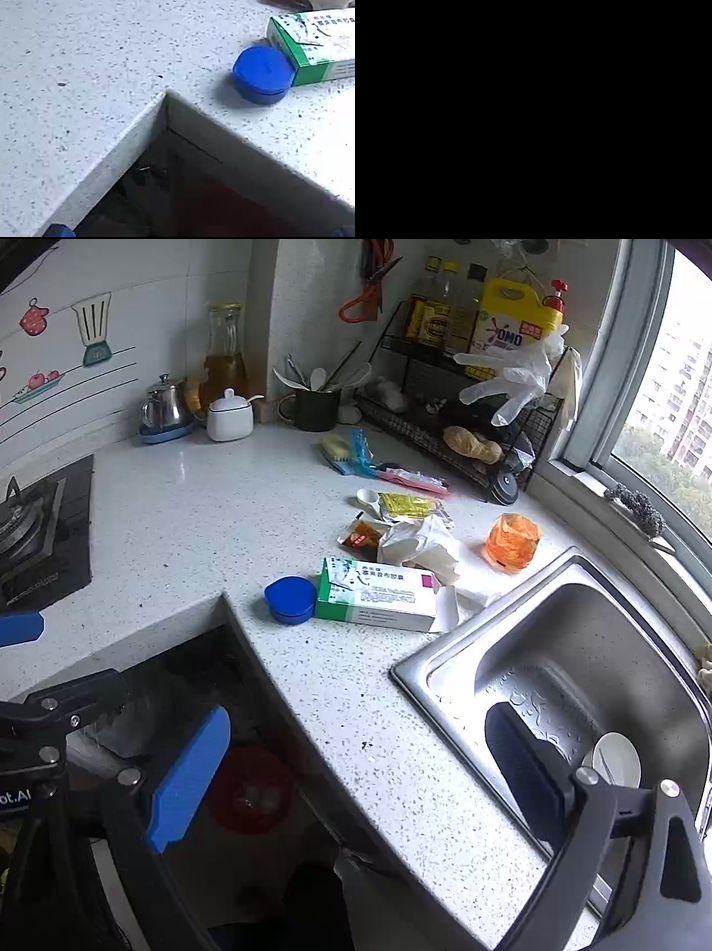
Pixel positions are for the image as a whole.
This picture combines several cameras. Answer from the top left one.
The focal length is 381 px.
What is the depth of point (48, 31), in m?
0.311
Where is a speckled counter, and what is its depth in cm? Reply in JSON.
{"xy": [83, 7], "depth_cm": 33.1}
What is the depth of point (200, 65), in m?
0.298
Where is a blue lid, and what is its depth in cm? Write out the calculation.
Location: (261, 75)
Edge pixels: (238, 57), (286, 93)
Span in the image = sqrt((286 - 238)^2 + (93 - 57)^2) = 60 px
Actual span ≈ 4.5 cm
Distance from the camera = focal length * actual span / span in the image = 381 * 4.5 / 60 = 28.6 cm
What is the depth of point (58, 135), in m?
0.258
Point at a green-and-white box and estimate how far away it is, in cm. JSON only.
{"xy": [337, 47], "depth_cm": 28.6}
